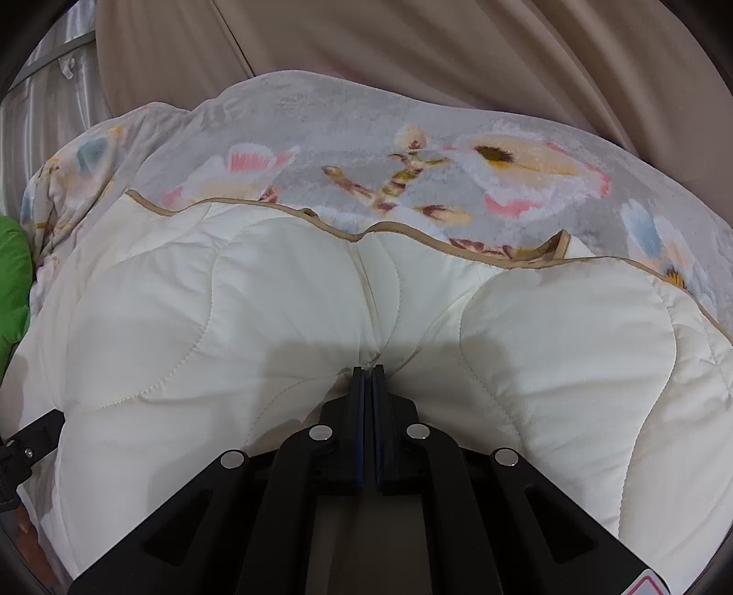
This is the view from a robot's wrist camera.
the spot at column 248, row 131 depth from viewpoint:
11.3 inches
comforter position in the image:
column 274, row 320
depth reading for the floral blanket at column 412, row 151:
9.6 inches
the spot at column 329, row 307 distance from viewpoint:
5.2 inches
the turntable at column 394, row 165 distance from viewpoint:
not in this picture
